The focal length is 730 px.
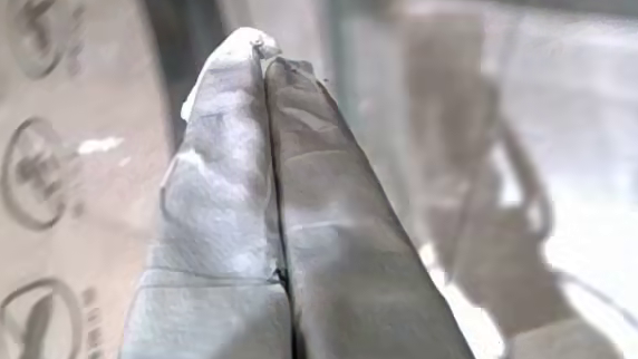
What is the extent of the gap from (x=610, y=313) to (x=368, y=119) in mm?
317

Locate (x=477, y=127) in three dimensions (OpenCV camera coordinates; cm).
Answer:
(17.2, -5.9, 84.2)

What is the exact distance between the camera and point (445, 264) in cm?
84.7

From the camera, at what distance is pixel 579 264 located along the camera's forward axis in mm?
818

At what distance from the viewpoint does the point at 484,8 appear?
842mm

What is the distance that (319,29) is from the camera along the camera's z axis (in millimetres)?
883

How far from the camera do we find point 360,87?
2.863 ft

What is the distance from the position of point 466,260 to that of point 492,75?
20.6 centimetres

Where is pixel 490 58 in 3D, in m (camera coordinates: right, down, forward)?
(0.187, -0.136, 0.840)

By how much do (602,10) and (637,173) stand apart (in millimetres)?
174

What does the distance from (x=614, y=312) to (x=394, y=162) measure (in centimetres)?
26.6

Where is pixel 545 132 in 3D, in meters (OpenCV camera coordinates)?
(0.238, -0.053, 0.826)

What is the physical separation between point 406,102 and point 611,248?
0.843ft

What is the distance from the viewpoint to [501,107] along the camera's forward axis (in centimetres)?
83.6

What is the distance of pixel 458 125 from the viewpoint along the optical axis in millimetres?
846

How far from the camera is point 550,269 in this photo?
82.4 cm

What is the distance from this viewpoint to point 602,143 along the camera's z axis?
81.4cm

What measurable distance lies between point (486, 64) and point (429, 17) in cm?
8.3
